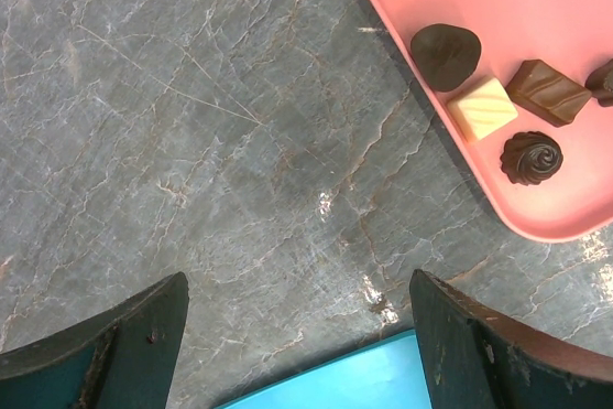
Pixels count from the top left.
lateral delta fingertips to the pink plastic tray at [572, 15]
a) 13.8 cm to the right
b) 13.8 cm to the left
a
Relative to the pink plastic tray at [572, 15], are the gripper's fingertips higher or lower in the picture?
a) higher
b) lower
b
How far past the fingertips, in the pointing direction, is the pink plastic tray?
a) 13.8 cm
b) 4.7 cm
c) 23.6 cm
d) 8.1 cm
a
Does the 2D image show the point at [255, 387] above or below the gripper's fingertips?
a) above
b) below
b
